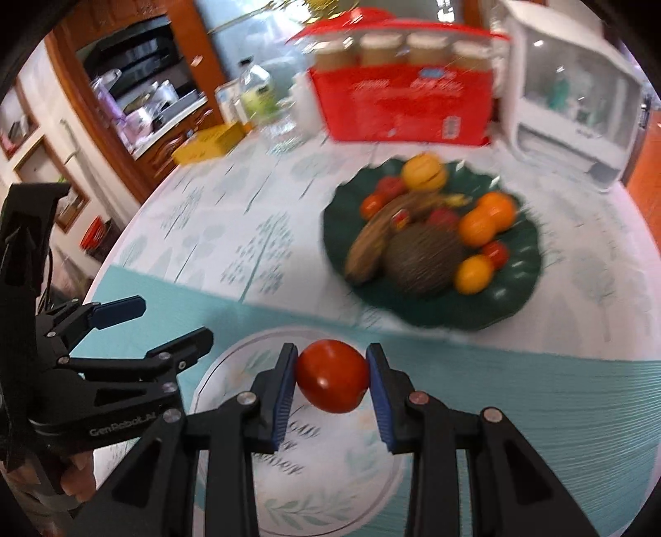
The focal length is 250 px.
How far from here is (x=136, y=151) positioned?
89.6cm

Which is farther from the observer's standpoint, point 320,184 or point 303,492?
point 320,184

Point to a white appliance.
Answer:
(574, 112)

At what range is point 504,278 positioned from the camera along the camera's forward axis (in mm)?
200

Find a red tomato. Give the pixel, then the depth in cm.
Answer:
(333, 375), 9.9 cm

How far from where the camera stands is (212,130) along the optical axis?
0.51m

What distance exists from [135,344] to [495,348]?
0.42 m

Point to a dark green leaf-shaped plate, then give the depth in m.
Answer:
[512, 306], 0.174 m

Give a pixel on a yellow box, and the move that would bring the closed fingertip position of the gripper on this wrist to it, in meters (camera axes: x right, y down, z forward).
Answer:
(207, 145), offset (-0.290, -0.360, 0.342)

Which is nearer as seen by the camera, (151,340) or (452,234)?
(452,234)

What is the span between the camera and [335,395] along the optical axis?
9.8 cm

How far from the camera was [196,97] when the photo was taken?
1.20m

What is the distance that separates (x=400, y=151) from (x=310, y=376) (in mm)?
379

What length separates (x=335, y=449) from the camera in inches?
6.72

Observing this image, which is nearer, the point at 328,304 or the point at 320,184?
the point at 328,304

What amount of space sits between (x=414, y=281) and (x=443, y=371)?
0.08 m

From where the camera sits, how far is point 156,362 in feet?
0.34

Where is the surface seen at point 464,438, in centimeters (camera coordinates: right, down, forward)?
(4.1, 4.8, 6.0)

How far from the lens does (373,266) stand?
213 mm

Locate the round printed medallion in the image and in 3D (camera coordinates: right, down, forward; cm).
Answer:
(231, 364), at (-9.8, 7.9, 22.7)

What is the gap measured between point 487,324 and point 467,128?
1.082 ft

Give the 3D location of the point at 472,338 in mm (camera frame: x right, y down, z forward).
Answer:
(124, 47, 194)
